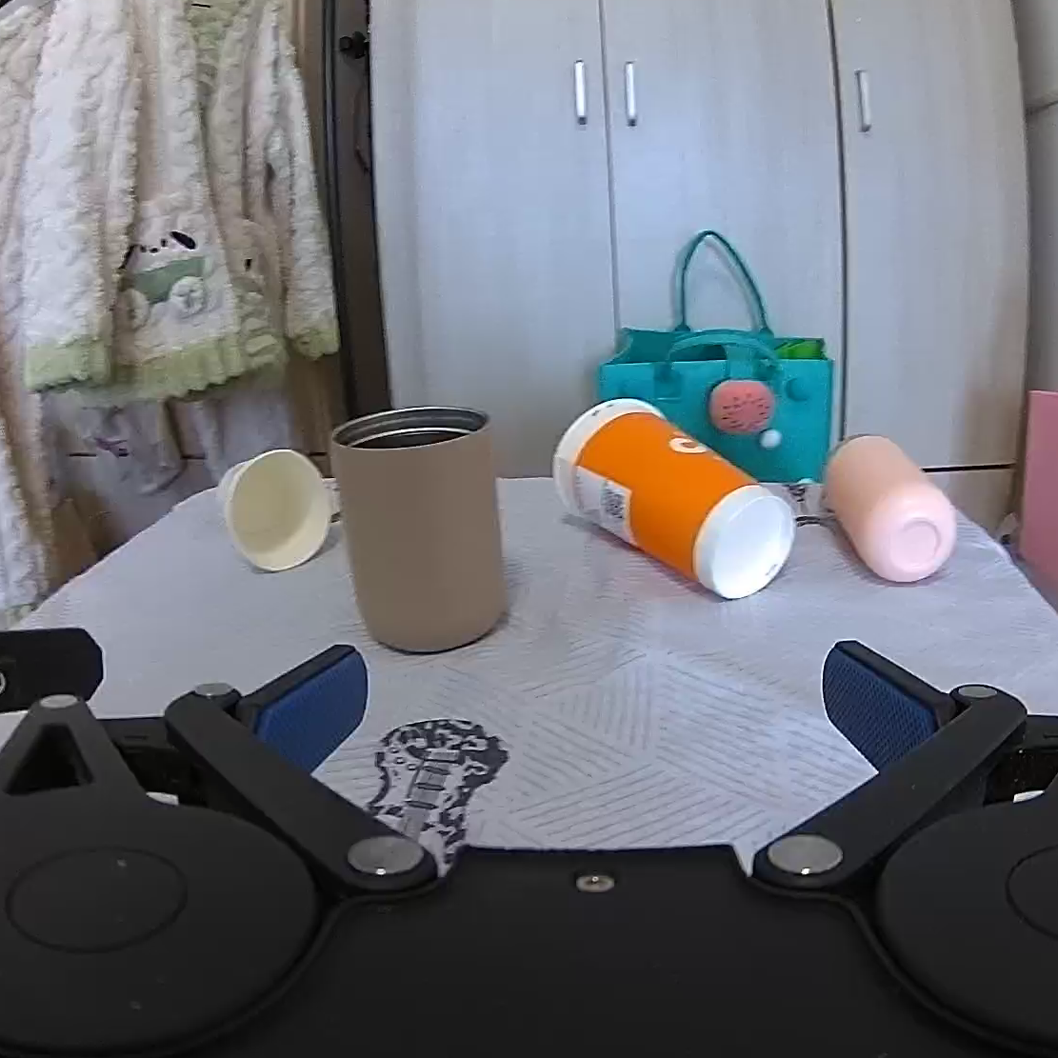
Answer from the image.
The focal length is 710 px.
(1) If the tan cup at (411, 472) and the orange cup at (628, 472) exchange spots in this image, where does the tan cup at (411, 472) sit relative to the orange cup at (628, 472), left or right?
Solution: Right
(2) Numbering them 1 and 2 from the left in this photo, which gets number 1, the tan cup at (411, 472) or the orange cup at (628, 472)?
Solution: The tan cup
